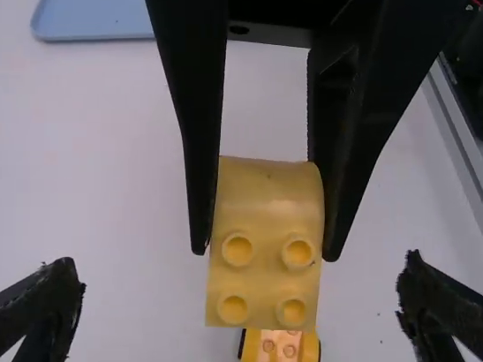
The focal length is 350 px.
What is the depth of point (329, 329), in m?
0.28
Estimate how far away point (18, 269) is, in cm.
31.0
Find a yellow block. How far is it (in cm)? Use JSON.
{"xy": [267, 240], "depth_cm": 9.4}
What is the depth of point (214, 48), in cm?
7.5
